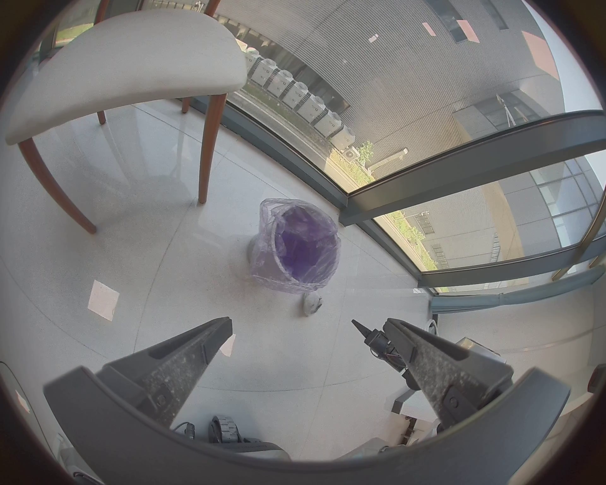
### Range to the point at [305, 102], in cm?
51.3 centimetres

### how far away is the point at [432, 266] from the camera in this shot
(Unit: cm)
142.3 centimetres

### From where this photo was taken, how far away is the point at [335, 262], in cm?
46.3 centimetres

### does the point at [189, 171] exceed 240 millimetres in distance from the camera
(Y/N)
Y

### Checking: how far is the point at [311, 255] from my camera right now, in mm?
473 millimetres

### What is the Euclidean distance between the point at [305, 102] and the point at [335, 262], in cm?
60.7 centimetres

